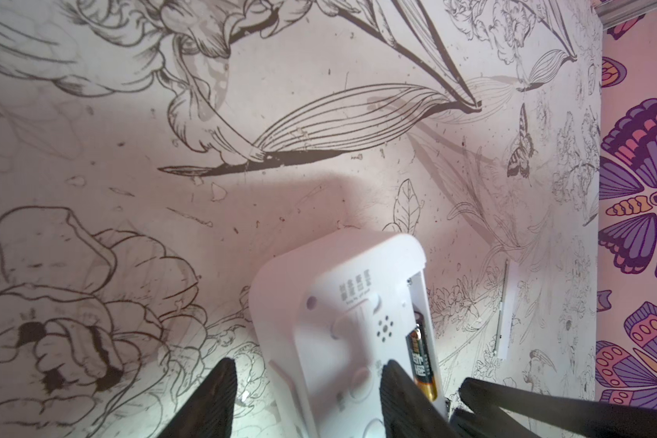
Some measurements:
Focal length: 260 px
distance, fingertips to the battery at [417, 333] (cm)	6
